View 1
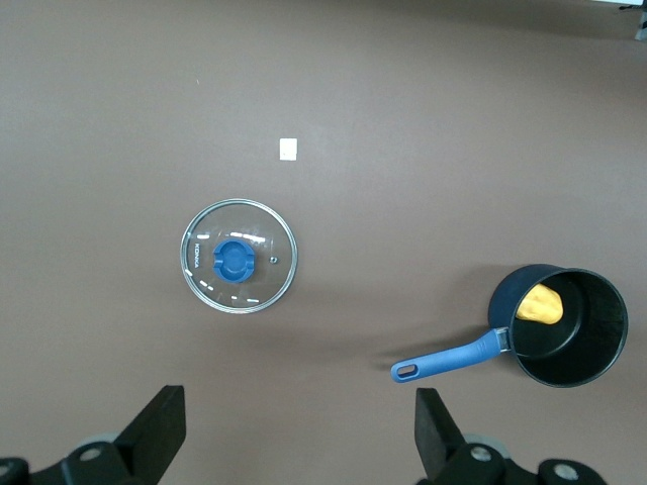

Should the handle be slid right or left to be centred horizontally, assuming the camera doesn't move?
left
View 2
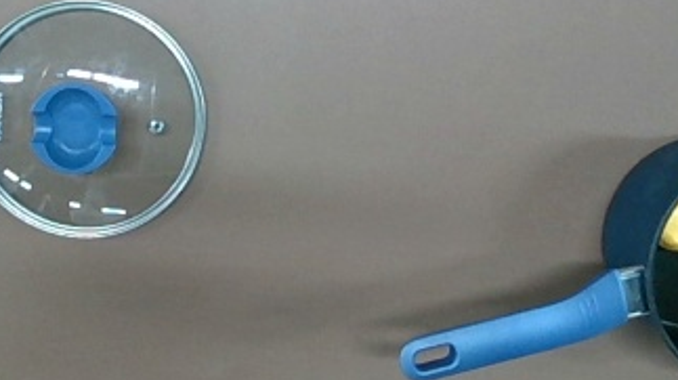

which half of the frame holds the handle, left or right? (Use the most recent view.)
right
